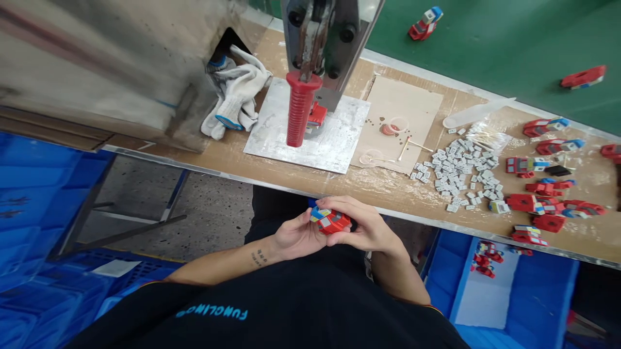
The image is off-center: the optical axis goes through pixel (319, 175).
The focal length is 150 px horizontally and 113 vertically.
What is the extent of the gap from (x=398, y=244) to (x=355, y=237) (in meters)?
0.083

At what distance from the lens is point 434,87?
1.100ft

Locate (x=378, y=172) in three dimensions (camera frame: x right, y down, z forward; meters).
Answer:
(0.124, -0.009, 0.319)

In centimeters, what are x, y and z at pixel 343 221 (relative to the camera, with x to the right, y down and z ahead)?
(3.3, 8.1, 20.2)

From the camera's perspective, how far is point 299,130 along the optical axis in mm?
147

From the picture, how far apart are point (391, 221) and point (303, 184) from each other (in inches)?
42.51

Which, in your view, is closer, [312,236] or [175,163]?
[312,236]

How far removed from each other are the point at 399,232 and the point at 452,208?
1.003m

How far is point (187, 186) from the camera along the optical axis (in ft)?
3.200

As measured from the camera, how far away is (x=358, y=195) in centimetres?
31.2

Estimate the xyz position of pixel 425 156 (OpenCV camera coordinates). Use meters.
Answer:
(0.231, -0.055, 0.330)

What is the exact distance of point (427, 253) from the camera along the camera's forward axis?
0.594 metres

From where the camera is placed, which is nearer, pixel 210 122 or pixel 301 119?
pixel 301 119

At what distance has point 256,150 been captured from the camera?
0.918 ft

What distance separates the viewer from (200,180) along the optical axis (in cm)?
99.0

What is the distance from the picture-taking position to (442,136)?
33.7cm

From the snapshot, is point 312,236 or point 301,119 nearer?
point 301,119

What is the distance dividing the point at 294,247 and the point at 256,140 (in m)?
0.255

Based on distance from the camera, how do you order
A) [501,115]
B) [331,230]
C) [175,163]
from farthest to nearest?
[501,115], [175,163], [331,230]

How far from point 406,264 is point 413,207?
0.145 metres

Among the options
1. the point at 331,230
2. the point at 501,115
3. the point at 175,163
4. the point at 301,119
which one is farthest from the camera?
the point at 501,115

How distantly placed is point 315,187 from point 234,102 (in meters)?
0.228

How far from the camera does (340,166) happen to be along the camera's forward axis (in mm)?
293
